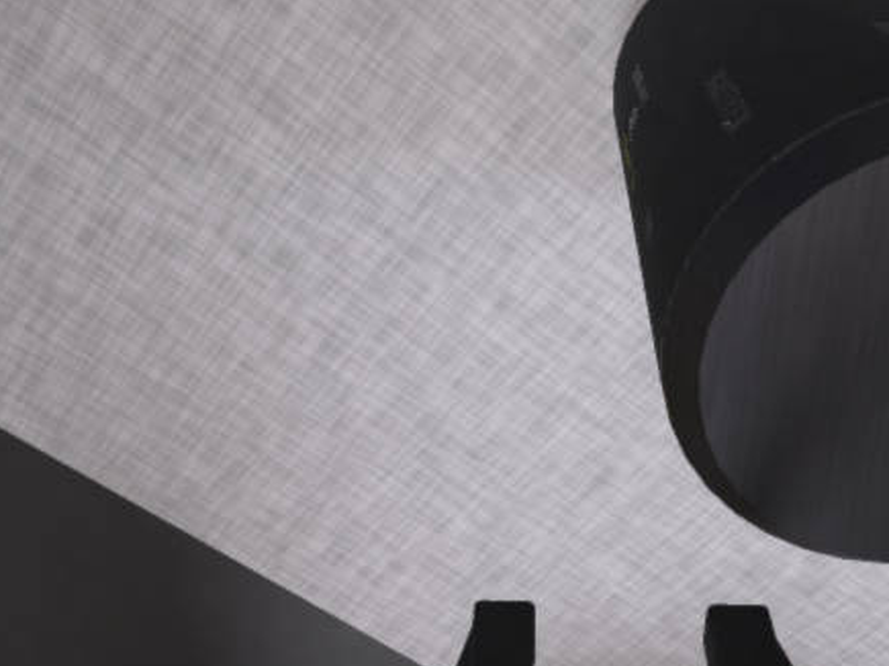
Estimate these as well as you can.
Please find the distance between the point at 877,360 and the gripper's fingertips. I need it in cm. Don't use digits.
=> Five centimetres.
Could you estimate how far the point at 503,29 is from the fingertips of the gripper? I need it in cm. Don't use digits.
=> Fourteen centimetres.
